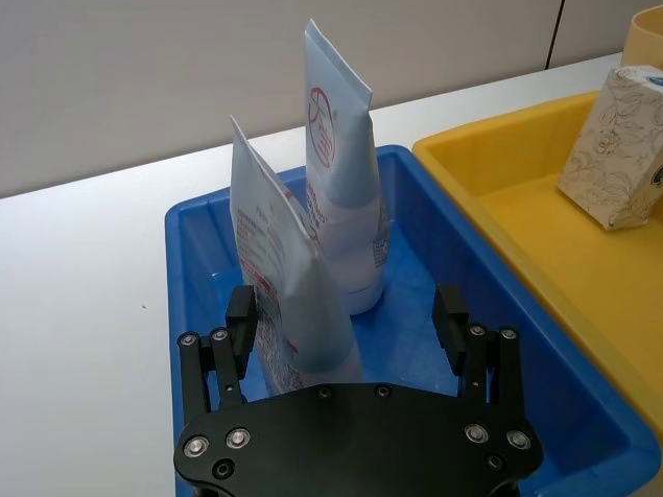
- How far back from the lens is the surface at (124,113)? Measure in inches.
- Around 15.9 inches
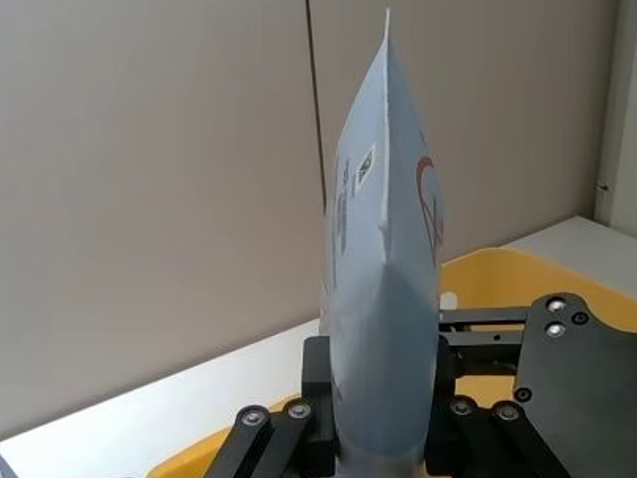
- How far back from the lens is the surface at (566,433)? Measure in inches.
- Around 5.5 inches
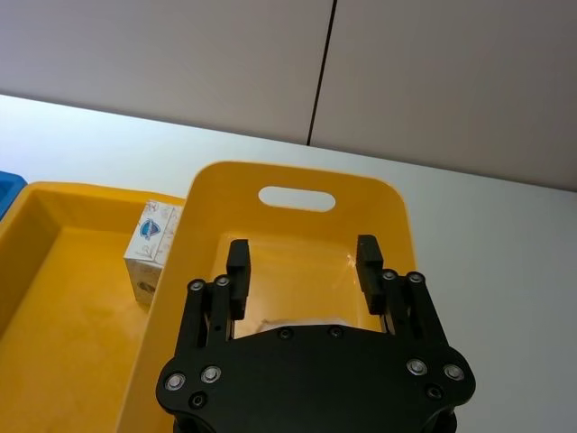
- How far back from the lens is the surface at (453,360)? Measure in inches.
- Around 4.3 inches
